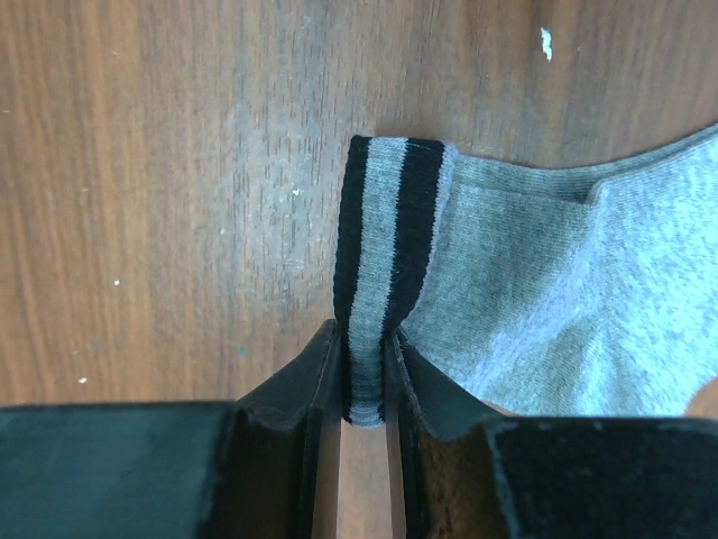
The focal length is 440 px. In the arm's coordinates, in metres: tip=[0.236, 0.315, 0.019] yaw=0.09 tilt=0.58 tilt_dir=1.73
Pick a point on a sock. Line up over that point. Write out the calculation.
Sock: at (557, 291)
Going straight down, the gripper lands at: (363, 329)
Error right in the image ≈ 0.063 m
Error up in the image ≈ 0.015 m
Image right, in the arm's axes = (cos(yaw), sin(yaw)) = (cos(0.09), sin(0.09)) = (0.996, 0.090)
Image up, in the arm's axes = (-sin(yaw), cos(yaw)) = (-0.090, 0.996)
Move = error right × image right + error up × image up = 0.063 × (0.996, 0.090) + 0.015 × (-0.090, 0.996) = (0.061, 0.021) m
New position = tip + move = (0.236, 0.315) + (0.061, 0.021) = (0.297, 0.336) m
Length of the move = √(0.061² + 0.021²) = 0.065 m
Lined up already (within 0.02 m)? 0.065 ≥ 0.02, so no
